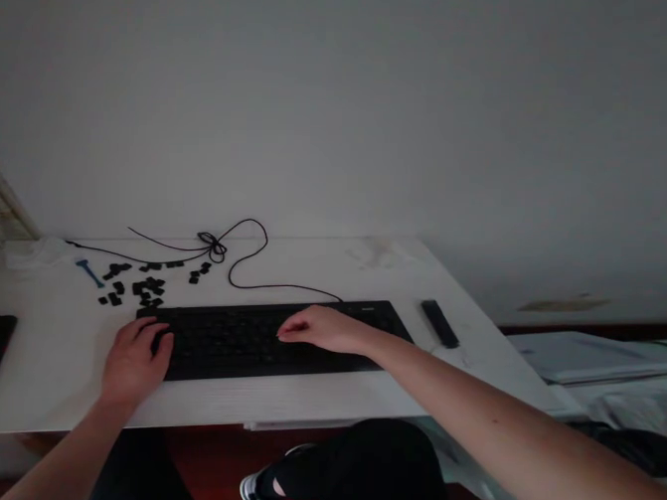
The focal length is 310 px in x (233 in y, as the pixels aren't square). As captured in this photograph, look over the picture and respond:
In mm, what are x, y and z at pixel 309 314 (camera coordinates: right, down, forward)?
(-30, 114, 424)

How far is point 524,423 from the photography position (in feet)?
1.01

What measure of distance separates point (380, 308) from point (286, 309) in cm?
15.5

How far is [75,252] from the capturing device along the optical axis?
46.7cm

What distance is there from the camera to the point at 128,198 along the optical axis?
1.697 ft

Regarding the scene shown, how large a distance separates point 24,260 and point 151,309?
0.28m

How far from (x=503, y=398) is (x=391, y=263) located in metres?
0.38

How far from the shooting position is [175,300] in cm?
46.0

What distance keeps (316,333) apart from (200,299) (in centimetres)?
21.1

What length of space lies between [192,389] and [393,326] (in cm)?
33.0

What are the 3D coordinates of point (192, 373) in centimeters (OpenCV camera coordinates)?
(-17.5, 21.7, 35.7)

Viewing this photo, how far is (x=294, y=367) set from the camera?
1.381 feet

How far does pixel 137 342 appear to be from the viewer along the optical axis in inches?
12.82

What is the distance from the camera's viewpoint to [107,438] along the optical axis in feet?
0.81

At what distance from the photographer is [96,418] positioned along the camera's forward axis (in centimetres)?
24.8

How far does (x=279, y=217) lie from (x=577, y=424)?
652 millimetres

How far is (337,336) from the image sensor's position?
0.39 metres

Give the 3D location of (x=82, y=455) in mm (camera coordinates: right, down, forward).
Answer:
(-237, 275, 220)
